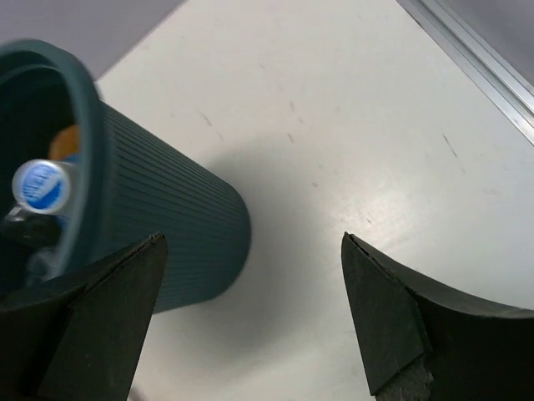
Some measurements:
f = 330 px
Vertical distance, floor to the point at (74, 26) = 8.7 cm
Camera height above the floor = 35.0 cm
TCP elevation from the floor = 21.7 cm
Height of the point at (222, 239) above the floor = 6.9 cm
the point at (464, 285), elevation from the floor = 0.0 cm
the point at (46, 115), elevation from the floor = 19.0 cm
